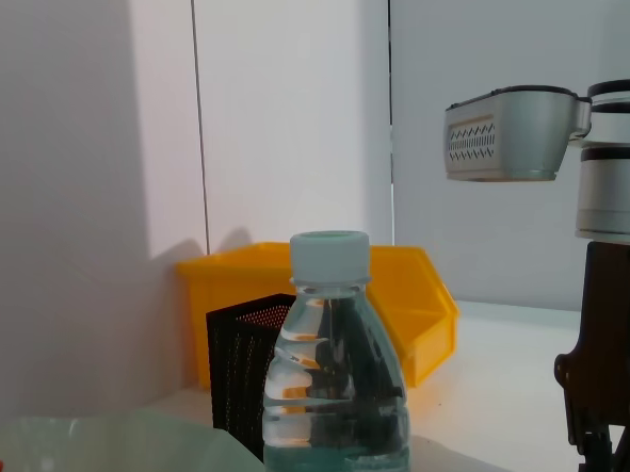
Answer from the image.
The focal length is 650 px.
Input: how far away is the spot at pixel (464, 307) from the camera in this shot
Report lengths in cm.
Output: 90.3
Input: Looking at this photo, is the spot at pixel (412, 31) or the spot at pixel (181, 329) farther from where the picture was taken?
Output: spot at pixel (412, 31)
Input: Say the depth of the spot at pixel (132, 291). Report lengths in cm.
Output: 54.8
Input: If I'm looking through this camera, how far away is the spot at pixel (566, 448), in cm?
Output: 46.2
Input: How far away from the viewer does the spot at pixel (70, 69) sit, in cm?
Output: 49.2
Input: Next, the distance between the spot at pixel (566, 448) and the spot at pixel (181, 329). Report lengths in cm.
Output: 33.5
